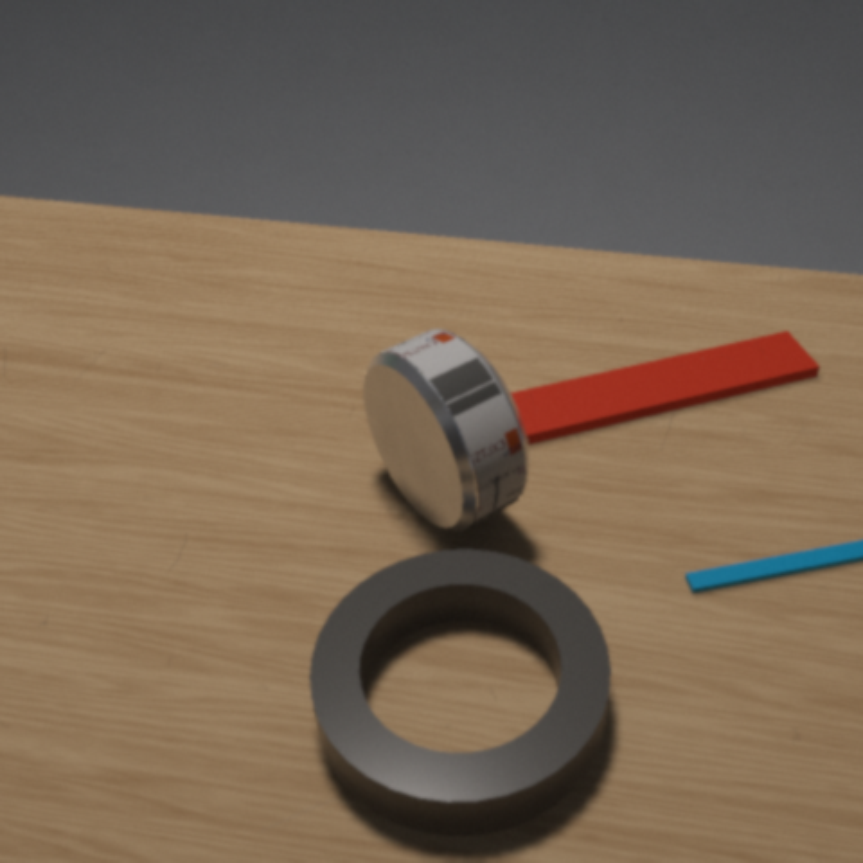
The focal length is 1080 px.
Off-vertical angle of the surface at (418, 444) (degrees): 0
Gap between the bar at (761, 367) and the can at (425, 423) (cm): 0.7
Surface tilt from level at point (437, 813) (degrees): 90
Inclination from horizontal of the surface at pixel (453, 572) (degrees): 0
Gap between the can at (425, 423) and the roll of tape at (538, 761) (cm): 1.3
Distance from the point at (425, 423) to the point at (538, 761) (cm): 14.3
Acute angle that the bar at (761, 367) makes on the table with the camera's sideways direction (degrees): 17
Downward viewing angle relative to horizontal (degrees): 42
